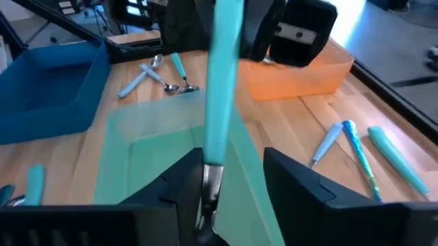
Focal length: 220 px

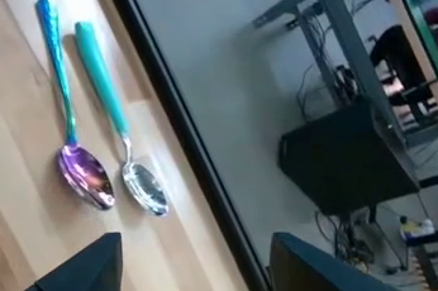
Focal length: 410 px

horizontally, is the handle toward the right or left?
Left
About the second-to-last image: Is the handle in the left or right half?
Right
